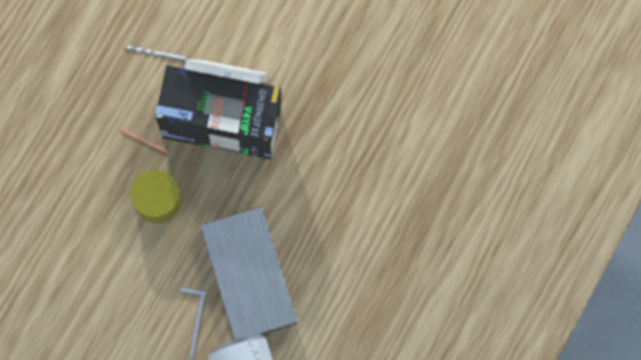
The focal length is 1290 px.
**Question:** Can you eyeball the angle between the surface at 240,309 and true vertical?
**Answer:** approximately 90 degrees

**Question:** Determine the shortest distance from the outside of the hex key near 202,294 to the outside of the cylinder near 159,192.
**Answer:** approximately 6.2 cm

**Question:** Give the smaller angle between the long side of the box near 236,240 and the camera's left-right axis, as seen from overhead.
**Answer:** approximately 73 degrees

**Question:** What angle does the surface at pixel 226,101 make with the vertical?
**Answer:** approximately 90 degrees

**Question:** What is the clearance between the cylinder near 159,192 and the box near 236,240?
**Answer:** approximately 2.6 cm

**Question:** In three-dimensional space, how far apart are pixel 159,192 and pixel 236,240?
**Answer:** approximately 8.1 cm

